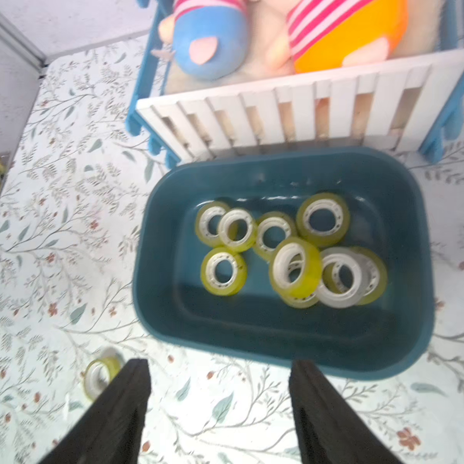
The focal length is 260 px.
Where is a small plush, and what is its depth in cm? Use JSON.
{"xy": [207, 29], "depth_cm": 25.1}
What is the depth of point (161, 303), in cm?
28.4
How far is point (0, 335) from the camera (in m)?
0.41
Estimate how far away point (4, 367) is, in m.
0.39
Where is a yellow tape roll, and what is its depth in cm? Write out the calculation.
Location: (222, 289)
Edges: (203, 261), (244, 284)
Size in the image = sqrt((244 - 203)**2 + (284 - 261)**2) = 47 px
Real size ~ 5.1 cm
Depth = focal length * real size / size in the image = 260 * 5.1 / 47 = 28.2 cm
